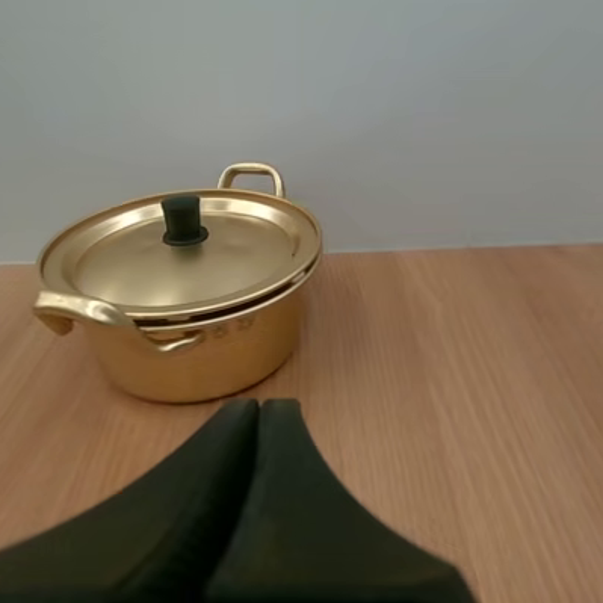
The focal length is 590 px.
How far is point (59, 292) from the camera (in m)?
0.28
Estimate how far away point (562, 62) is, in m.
0.43
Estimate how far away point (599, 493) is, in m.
0.27
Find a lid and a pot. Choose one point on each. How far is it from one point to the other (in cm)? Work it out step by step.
Lid: at (195, 259), depth ≈ 32.8 cm
Pot: at (185, 330), depth ≈ 29.0 cm
Offset across the image ≈ 3.6 cm
Depth offset = 32.8 − 29.0 = 3.8 cm
Distance = √(offset across the image² + depth offset²) = √(3.6² + 3.8²) = 5.2 cm
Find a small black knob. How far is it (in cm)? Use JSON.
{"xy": [185, 216], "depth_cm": 34.0}
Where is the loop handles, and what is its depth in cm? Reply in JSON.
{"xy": [82, 310], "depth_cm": 27.5}
